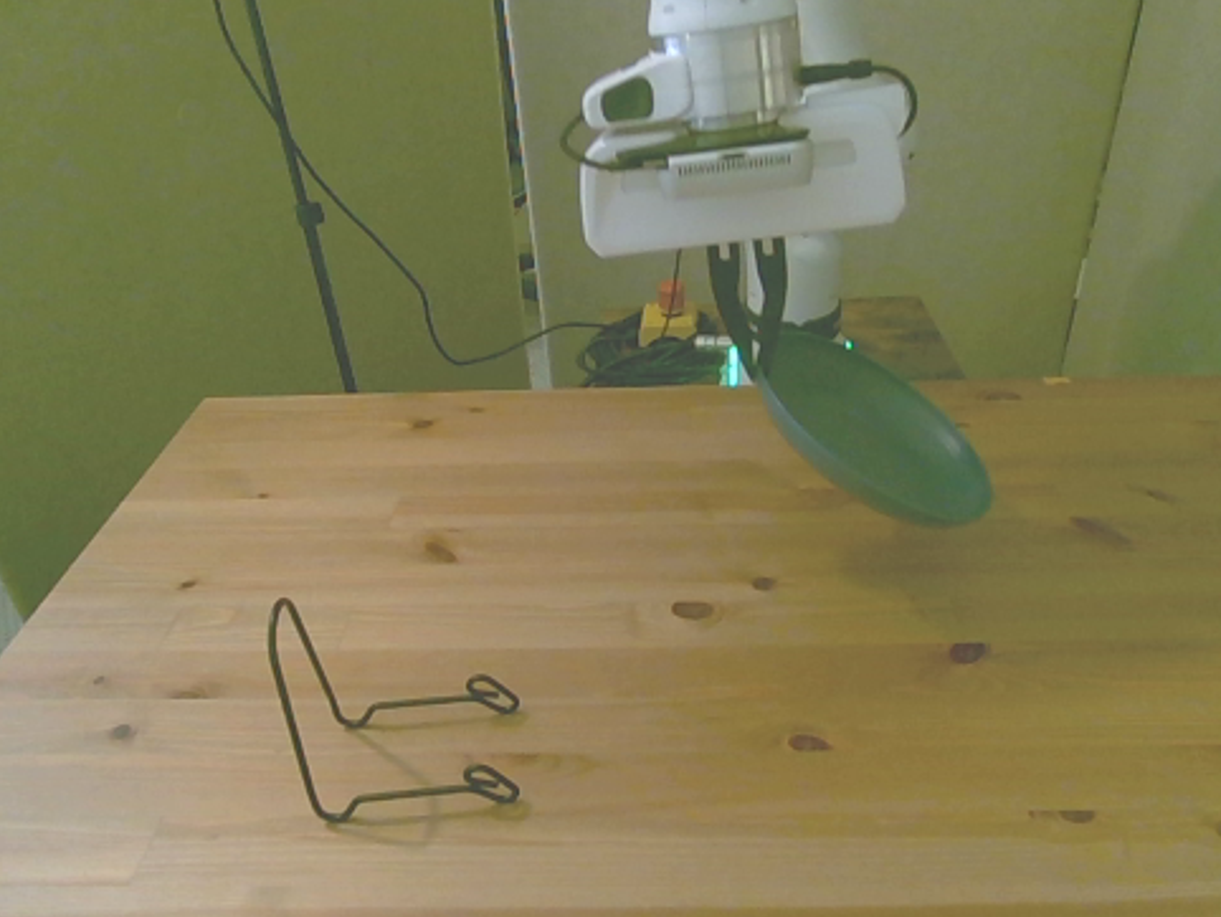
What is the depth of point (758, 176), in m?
0.602
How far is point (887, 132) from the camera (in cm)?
58.5
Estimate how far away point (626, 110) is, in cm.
57.7
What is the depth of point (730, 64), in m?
0.550
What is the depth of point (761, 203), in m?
0.610
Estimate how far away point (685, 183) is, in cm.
60.8
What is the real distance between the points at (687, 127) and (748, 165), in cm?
4.3
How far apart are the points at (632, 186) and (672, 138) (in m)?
0.041
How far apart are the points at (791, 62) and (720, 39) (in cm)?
4.8
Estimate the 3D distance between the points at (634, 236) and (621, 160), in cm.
4.7
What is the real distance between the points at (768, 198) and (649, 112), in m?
0.090
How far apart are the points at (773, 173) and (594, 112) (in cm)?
11.4
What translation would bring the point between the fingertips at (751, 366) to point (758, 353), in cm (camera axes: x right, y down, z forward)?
0.3, -0.7, -1.6
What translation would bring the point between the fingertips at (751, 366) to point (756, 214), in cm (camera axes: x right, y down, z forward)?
-0.4, -8.8, -6.6
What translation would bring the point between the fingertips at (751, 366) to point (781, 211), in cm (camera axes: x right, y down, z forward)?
1.2, -8.9, -6.8
